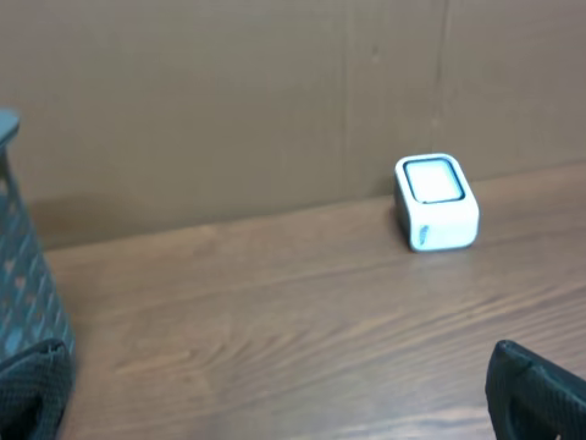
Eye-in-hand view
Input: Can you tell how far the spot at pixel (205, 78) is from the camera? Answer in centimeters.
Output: The camera is 55.1 centimeters from the spot at pixel (205, 78).
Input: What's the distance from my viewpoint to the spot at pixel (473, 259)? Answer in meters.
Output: 0.541 meters or so.
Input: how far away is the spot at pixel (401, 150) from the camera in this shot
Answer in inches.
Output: Around 26.0 inches.
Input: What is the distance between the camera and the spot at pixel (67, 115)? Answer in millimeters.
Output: It's 548 millimeters away.
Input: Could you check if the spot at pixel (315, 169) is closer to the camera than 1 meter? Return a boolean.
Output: True
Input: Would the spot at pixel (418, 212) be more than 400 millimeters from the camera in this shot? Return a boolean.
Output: True
